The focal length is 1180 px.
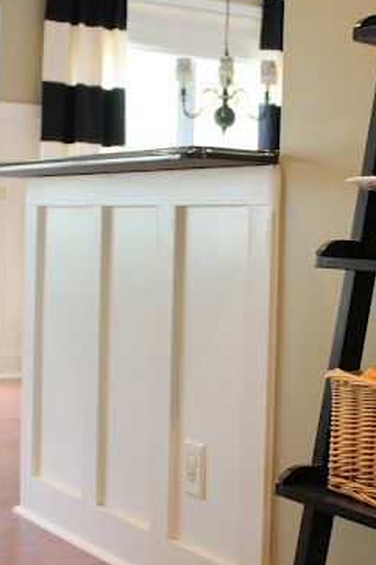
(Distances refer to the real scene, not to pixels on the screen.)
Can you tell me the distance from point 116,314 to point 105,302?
55mm

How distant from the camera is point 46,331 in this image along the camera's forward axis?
3.37 meters

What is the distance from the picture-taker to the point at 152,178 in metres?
2.84

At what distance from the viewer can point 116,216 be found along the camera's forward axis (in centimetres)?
302

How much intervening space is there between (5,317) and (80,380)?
352 centimetres

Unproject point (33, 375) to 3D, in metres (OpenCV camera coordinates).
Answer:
(-0.45, 0.27, 3.42)

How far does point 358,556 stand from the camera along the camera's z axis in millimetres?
2206

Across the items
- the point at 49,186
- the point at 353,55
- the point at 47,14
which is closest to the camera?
the point at 353,55

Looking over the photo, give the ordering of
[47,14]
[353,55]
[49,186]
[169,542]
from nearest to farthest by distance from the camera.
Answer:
[353,55] < [169,542] < [49,186] < [47,14]

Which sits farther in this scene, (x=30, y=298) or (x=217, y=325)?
(x=30, y=298)

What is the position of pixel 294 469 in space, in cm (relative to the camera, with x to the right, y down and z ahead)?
(17, 30, 187)

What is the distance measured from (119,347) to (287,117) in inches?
33.8

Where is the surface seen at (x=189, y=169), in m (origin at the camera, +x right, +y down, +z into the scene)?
(0.00, -0.26, 2.70)

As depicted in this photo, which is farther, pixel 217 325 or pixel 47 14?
pixel 47 14

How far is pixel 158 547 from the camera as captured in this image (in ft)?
9.16

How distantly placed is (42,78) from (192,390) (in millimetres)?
4284

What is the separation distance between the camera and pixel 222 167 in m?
2.58

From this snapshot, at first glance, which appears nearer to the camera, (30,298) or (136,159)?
(136,159)

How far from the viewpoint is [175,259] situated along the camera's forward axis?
108 inches

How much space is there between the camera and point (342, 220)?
7.50 ft

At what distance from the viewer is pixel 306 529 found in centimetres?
190

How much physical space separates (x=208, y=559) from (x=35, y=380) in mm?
994

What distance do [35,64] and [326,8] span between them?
180 inches
